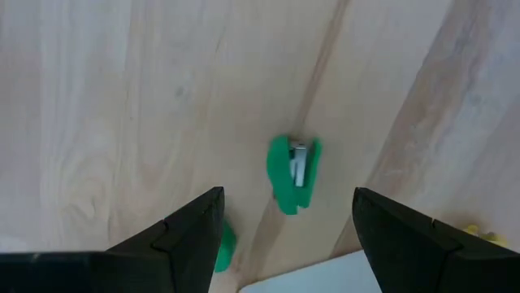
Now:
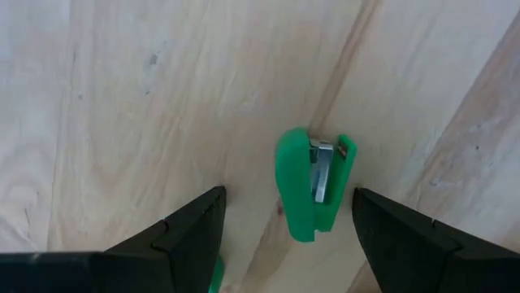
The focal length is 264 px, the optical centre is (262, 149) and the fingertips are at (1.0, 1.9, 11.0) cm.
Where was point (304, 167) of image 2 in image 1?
[286, 163]
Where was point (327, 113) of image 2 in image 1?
[303, 121]
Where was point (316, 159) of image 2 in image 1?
[294, 156]
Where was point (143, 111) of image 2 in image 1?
[174, 126]
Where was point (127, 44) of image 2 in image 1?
[162, 82]
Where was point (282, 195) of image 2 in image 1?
[272, 184]
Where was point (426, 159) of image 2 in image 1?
[379, 153]
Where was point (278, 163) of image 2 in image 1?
[268, 158]
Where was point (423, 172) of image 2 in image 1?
[378, 163]
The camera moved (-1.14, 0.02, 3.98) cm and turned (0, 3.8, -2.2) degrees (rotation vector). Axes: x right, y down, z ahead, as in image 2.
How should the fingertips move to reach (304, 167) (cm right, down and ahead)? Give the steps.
In image 1: (286, 163)
Lens distortion: small
Without the rotation = (286, 163) rotated by (0, -3.8, 2.2) degrees = (268, 164)
Disparity in x = 268 − 304 = -36 px
Pixels from centre = 268 − 262 = 6 px
Depth = (focal length × move right − pixels from centre × move ahead) ÷ disparity = (264 × (-1.14) − 6 × 3.98) ÷ (-36) = (-300.96 − 23.88) ÷ (-36) = -324.84 ÷ (-36) = 9.0 cm
Right of the camera = (x − centre x) × depth ÷ focal length = (304 − 262) × 9.0 ÷ 264 = 1.4 cm
Down from the camera = (y − centre y) × depth ÷ focal length = (167 − 149) × 9.0 ÷ 264 = 0.6 cm
Offset = (right, down, depth) − fingertips = (1.4, 0.6, 9.0) − (1.0, 1.9, 11.0) = (0.4, -1.3, -2.0) cm
Would closing now pinch that exact spot? no
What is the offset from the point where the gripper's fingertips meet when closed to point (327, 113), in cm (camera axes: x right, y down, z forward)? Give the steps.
In image 1: (303, 121)
Lens distortion: small
Without the rotation = (303, 121) rotated by (0, -3.8, 2.2) degrees = (286, 122)
Disparity in x = 286 − 327 = -41 px
Pixels from centre = 286 − 262 = 24 px
Depth = (focal length × move right − pixels from centre × move ahead) ÷ disparity = (264 × (-1.14) − 24 × 3.98) ÷ (-41) = (-300.96 − 95.52) ÷ (-41) = -396.48 ÷ (-41) = 9.7 cm
Right of the camera = (x − centre x) × depth ÷ focal length = (327 − 262) × 9.7 ÷ 264 = 2.4 cm
Down from the camera = (y − centre y) × depth ÷ focal length = (113 − 149) × 9.7 ÷ 264 = -1.3 cm
Offset = (right, down, depth) − fingertips = (2.4, -1.3, 9.7) − (1.0, 1.9, 11.0) = (1.4, -3.2, -1.3) cm
Would closing now pinch that exact spot? no
